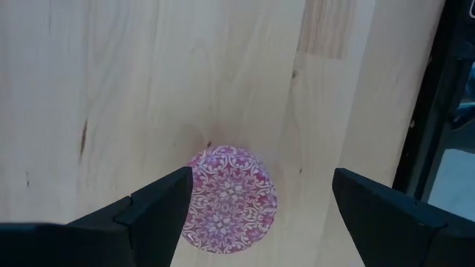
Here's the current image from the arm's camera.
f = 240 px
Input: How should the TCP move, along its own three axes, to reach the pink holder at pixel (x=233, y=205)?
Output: 14 millimeters to the left / 28 millimeters down / 19 millimeters forward
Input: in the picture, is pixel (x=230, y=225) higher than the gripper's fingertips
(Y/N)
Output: N
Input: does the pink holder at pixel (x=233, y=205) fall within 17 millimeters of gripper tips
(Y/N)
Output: N
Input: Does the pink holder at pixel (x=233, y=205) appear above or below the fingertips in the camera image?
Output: below
